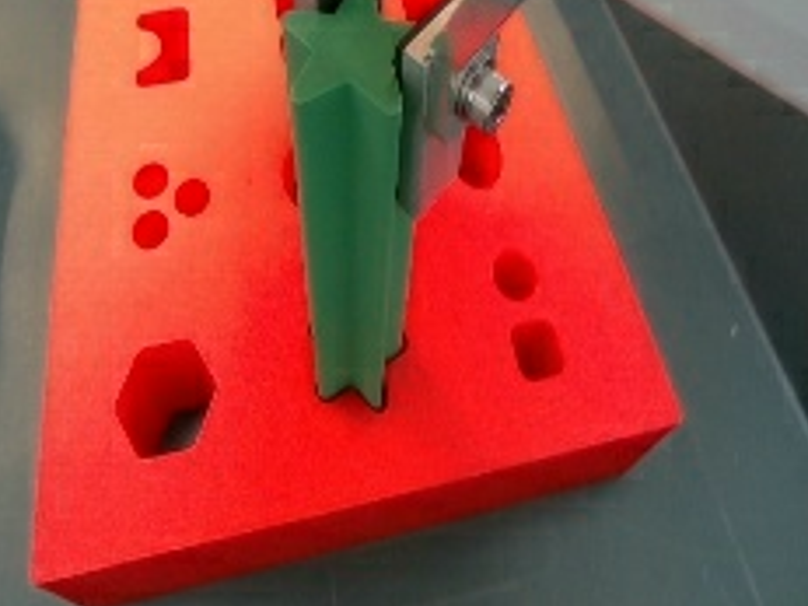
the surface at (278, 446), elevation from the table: 4.9 centimeters
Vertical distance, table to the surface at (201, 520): 4.9 centimeters
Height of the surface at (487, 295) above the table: 4.9 centimeters
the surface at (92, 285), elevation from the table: 4.9 centimeters
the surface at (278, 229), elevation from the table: 4.9 centimeters
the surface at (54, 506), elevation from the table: 4.9 centimeters
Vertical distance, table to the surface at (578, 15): 0.0 centimeters
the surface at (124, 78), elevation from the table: 4.9 centimeters
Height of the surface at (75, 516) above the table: 4.9 centimeters
